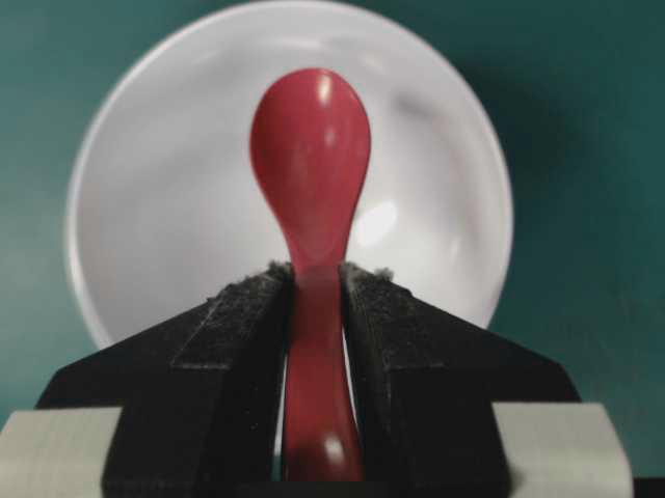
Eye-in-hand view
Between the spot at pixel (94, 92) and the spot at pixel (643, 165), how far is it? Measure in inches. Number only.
9.7
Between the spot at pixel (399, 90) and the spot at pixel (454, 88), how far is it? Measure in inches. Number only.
1.3
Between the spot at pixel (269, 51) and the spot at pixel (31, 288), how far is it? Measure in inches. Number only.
6.3
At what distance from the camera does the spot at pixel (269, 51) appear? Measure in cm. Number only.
26.2
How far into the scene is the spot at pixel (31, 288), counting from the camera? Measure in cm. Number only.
31.6
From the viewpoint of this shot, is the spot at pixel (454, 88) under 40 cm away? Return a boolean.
True
